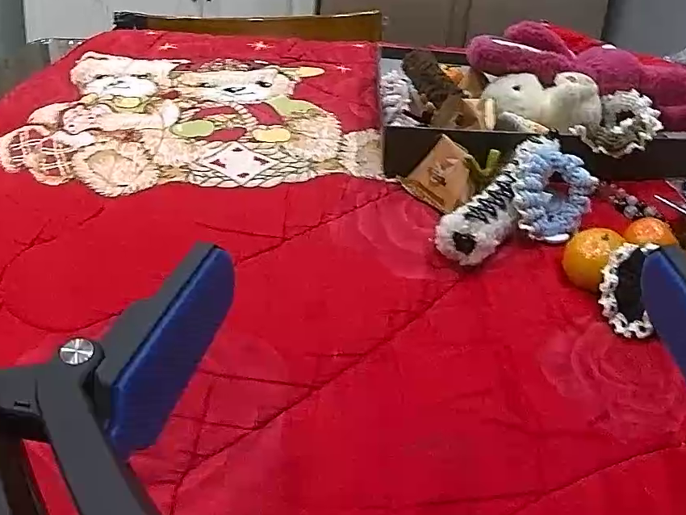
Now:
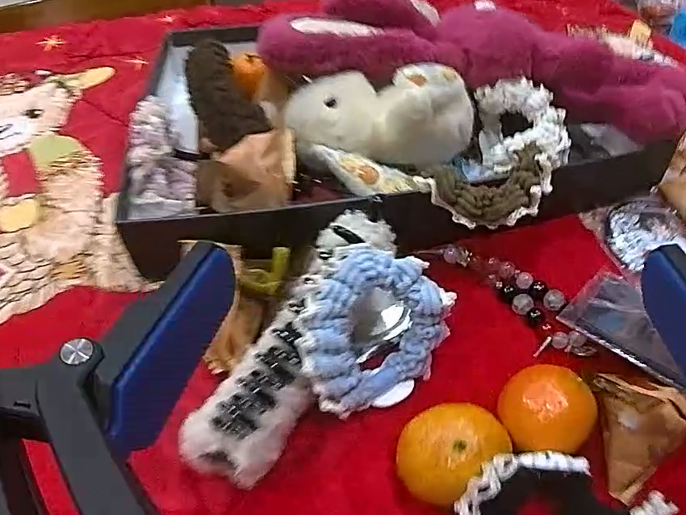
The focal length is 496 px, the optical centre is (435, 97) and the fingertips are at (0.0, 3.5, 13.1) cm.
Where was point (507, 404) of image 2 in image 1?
[628, 232]
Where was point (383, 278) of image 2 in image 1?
[560, 162]
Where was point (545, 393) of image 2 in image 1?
[649, 228]
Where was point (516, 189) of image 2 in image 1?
[631, 133]
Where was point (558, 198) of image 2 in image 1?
[653, 167]
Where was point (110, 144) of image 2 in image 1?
[338, 108]
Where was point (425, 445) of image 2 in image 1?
[584, 239]
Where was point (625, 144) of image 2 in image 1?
out of view
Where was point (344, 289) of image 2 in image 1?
[541, 158]
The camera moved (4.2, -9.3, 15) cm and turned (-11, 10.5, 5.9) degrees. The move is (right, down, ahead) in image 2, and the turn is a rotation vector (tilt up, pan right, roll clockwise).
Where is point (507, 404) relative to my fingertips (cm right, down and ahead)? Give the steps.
Same point in image 1: (628, 232)
Lens distortion: too large to triangulate
Depth by eye ≈ 15.0 cm
Right of the camera ≈ 2.5 cm
Down from the camera ≈ 10.9 cm
From the fingertips = (right, down, depth) − fingertips = (2.5, 10.9, 15.0) − (0.0, 3.5, 13.1) = (2.5, 7.4, 1.9) cm
Would the fingertips close on that exact spot? no
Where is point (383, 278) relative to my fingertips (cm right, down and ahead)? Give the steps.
Same point in image 1: (560, 162)
Lens distortion: small
Without the rotation = (560, 162) rotated by (11, -10.5, -5.9) degrees = (467, 58)
Parallax in y = 58 − 278 = -220 px
Pixels from centre = 58 − 97 = -39 px
Depth = (focal length × move down − pixels from centre × move ahead) / parallax = (496 × (-9.3) − (-39) × 15) / (-220) = (-4612.8 − (-585)) / (-220) = -4027.8 / (-220) = 18.3 cm
Right of the camera ≈ -2.0 cm
Down from the camera ≈ 7.0 cm
From the fingertips = (right, down, depth) − fingertips = (-2.0, 7.0, 18.3) − (0.0, 3.5, 13.1) = (-2.0, 3.5, 5.2) cm
Would the fingertips close on that exact spot? no
